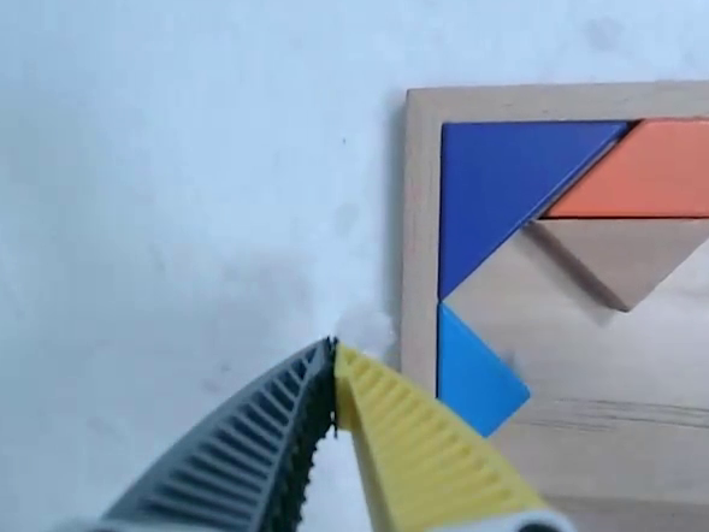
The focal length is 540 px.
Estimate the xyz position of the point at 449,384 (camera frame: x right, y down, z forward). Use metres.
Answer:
(0.026, 0.032, 0.147)

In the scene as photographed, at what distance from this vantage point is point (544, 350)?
0.149 m

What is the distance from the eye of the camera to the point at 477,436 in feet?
0.306

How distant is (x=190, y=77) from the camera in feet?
0.538

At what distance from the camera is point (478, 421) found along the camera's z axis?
0.147 meters

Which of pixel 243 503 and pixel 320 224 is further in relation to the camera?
pixel 320 224

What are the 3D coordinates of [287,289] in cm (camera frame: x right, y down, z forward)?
(-2.0, 0.7, 15.9)

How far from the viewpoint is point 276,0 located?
0.161 m

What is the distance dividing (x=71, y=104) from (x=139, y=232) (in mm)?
45

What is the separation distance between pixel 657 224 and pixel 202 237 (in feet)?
0.411

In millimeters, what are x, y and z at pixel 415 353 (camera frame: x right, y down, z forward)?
(17, 24, 149)

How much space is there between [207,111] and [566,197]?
0.105 meters

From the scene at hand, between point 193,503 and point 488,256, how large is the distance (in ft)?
0.317

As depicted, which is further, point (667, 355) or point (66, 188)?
point (66, 188)

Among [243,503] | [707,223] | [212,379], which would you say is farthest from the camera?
[212,379]

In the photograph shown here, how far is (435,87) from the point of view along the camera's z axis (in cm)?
15.5

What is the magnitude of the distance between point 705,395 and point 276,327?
0.390ft

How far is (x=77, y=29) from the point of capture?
0.169 m

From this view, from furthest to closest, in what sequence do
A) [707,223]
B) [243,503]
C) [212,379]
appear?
1. [212,379]
2. [707,223]
3. [243,503]

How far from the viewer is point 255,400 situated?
0.106 meters

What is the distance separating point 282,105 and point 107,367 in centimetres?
9.4

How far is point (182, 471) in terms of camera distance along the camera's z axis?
87 millimetres
